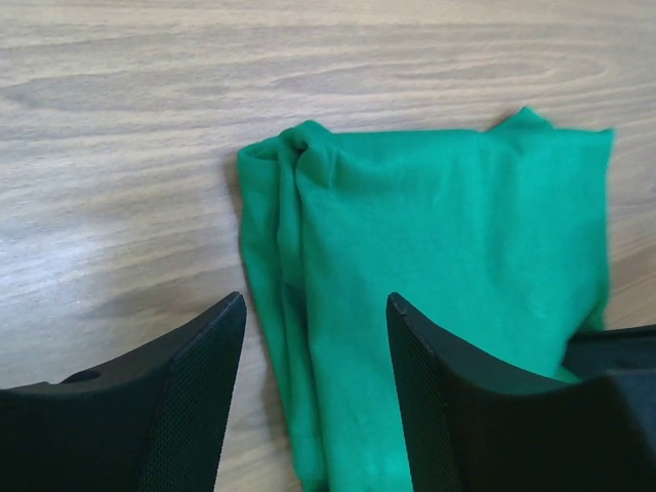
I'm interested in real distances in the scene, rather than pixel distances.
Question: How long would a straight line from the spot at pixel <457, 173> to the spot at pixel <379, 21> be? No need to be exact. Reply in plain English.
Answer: roughly 99 mm

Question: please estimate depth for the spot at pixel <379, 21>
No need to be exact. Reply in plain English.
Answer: Estimated at 227 mm.

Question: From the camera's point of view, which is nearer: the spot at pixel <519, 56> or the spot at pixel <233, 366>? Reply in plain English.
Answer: The nearer one is the spot at pixel <233, 366>.

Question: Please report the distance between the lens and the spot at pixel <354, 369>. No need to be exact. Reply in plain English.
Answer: Looks like 197 mm.

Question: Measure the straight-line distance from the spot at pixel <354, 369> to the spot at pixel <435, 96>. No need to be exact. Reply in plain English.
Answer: I'd say 169 mm.

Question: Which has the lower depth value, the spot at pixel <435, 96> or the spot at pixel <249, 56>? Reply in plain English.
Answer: It's the spot at pixel <249, 56>.

